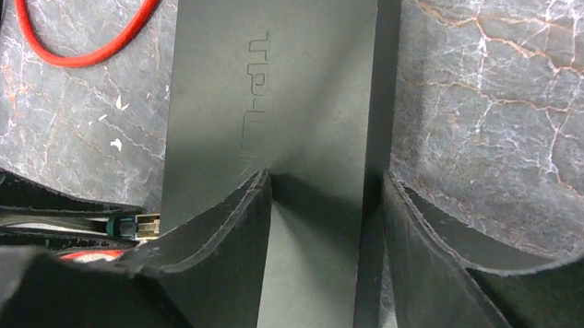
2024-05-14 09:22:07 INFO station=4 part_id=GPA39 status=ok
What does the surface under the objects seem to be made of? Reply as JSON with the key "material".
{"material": "stone or stone-look material"}
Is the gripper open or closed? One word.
Open
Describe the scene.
A flat, dark grey-green rectangular object with lettering marked on its face lies on a grey, cracked-looking stone-patterned surface. Two dark gripper fingers reach in from the bottom of the view, near its right side. A curved red cord is at the upper left, and a dark part with a metallic tip is at the left edge.
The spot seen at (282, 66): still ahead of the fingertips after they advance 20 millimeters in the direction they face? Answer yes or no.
yes
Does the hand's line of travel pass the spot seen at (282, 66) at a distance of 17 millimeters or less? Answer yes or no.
no
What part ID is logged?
The part ID is GPA39.
